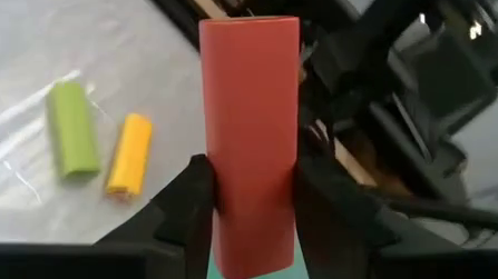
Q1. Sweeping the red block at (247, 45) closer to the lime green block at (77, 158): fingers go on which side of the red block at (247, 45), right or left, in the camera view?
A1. Right

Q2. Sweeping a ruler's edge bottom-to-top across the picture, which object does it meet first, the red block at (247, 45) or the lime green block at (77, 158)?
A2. The lime green block

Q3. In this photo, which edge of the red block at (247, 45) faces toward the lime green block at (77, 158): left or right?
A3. Left

